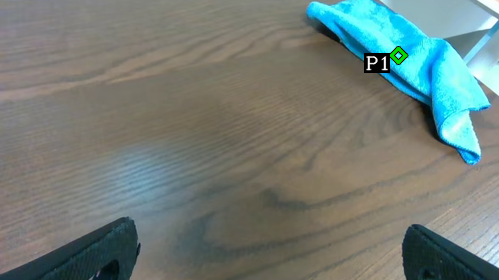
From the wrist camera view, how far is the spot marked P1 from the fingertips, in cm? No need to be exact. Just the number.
35
